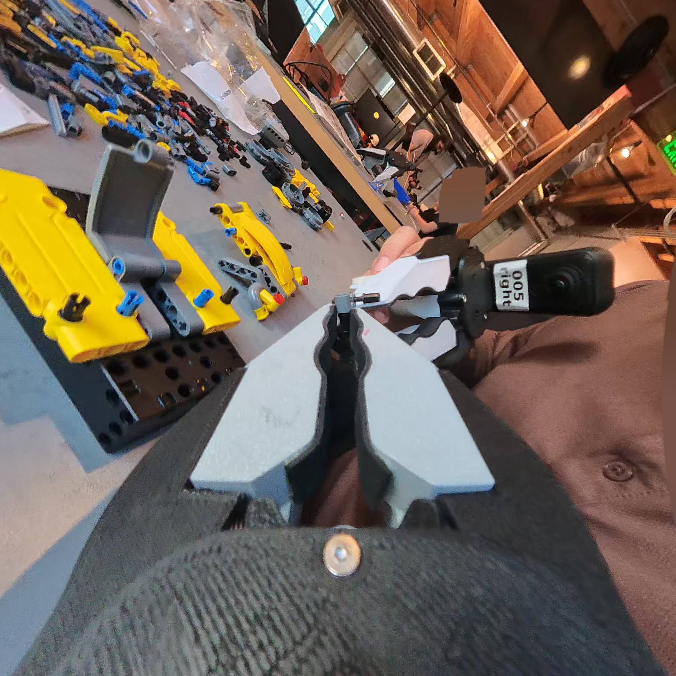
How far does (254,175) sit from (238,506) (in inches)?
17.26

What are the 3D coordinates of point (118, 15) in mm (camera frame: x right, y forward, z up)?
(-268, 387, 396)

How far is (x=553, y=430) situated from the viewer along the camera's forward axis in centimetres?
21.1

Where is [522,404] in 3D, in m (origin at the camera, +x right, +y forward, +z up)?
(0.149, 0.246, -0.053)

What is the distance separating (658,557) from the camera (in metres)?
0.14

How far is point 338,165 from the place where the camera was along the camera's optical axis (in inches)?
28.90

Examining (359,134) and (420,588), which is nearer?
(420,588)

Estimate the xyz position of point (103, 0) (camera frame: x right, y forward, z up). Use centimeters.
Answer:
(-28.2, 38.1, 40.7)

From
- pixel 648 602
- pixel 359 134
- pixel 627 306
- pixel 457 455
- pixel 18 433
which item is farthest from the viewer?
pixel 359 134

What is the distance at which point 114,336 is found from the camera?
0.330 feet

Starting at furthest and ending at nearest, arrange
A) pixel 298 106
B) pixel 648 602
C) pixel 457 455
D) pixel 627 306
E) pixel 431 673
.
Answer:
pixel 298 106 → pixel 627 306 → pixel 648 602 → pixel 457 455 → pixel 431 673

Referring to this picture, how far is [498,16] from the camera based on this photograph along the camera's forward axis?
308.1cm

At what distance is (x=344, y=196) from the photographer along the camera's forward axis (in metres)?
0.79

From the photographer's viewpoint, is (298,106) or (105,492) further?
(298,106)

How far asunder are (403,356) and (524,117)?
659.7 centimetres

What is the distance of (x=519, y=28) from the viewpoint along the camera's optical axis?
3.06 meters

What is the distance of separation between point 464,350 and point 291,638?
232mm

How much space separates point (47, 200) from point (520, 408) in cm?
30.0

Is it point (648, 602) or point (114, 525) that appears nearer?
point (114, 525)

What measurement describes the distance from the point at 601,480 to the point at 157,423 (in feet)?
0.75

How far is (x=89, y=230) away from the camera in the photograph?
114 mm

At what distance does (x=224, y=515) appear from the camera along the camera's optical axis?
0.06 metres

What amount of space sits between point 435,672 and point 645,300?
1.106ft
